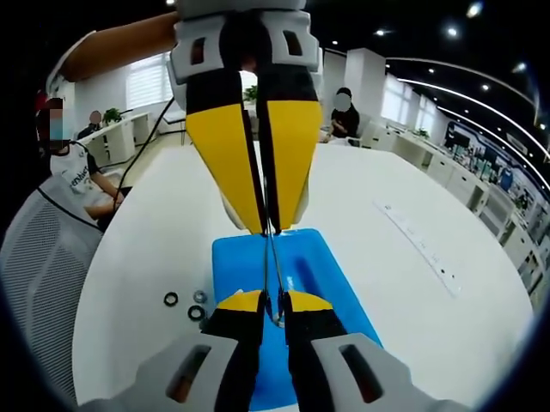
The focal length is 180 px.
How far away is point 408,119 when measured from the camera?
12.798 feet

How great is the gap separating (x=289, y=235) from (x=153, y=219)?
0.795 feet

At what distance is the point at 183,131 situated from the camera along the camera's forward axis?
3.613 m

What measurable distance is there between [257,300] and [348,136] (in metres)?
2.339

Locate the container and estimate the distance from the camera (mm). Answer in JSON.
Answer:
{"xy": [318, 267], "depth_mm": 197}

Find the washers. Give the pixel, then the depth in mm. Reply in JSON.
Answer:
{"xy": [196, 313], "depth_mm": 159}

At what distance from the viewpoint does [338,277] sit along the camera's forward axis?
162 millimetres

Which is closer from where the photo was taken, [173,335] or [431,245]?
[173,335]

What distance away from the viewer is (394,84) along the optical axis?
3.238m

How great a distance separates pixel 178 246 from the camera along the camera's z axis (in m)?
0.232

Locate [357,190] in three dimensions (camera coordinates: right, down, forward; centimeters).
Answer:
(19.8, -4.7, 41.8)

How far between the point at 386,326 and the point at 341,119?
230.9 cm

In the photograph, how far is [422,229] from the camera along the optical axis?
31.4 centimetres

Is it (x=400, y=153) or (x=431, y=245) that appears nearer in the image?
(x=431, y=245)

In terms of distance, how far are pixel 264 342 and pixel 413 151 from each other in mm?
3397

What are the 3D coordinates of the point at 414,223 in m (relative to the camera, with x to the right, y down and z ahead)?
(0.315, 0.031, 0.329)

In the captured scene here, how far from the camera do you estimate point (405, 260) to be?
0.795 ft

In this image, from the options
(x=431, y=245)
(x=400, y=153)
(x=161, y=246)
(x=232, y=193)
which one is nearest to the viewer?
(x=232, y=193)

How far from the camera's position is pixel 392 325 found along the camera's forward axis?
0.507ft
